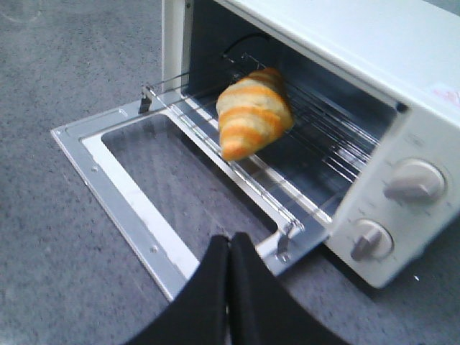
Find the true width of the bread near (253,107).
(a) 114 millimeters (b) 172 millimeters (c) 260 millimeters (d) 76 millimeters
d
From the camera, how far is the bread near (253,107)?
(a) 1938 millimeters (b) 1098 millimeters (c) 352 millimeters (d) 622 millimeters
c
